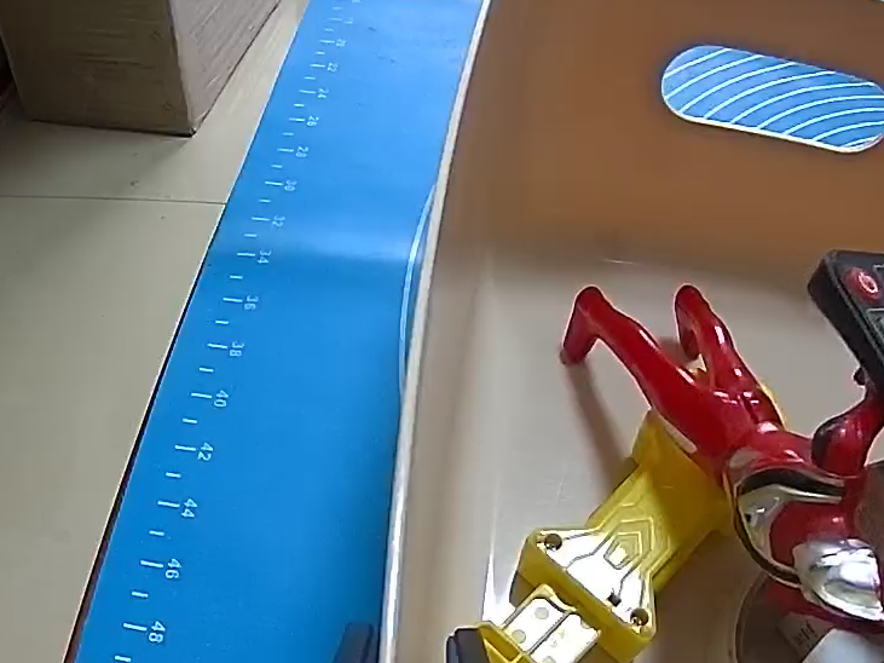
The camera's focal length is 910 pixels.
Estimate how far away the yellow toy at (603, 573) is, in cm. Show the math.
Real size ≈ 3.6 cm
Edge pixels: (559, 530), (655, 624)
Apparent size = sqrt((655 - 559)^2 + (624 - 530)^2) = 134 px
Depth = focal length * real size / apparent size = 910 * 3.6 / 134 = 24.4 cm
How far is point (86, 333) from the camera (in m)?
0.86
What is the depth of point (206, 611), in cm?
24.9
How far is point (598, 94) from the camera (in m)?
0.27
